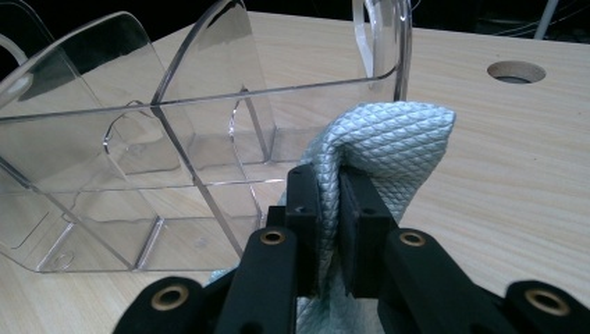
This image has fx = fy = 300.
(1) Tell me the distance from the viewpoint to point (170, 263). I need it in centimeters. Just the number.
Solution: 20.2
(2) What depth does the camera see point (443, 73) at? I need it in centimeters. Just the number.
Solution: 32.5
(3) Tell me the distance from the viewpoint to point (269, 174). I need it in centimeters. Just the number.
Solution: 14.1
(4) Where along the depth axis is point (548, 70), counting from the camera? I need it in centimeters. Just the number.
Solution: 29.7
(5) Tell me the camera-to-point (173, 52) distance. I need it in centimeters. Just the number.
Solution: 49.7
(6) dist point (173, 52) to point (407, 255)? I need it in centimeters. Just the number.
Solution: 53.2
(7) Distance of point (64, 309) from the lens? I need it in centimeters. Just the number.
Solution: 18.9
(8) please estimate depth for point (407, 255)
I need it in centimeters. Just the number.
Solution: 6.1
